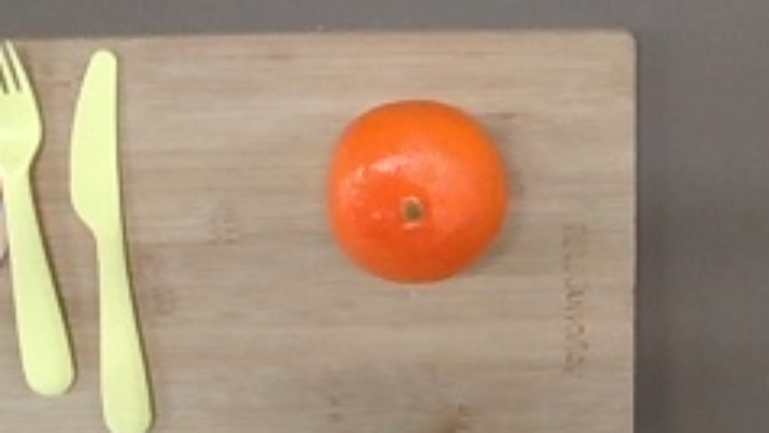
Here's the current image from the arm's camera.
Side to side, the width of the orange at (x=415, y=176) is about 3 inches.
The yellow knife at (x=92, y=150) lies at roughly 21 inches from the camera.
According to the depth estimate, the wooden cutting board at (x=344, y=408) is 22 inches from the camera.
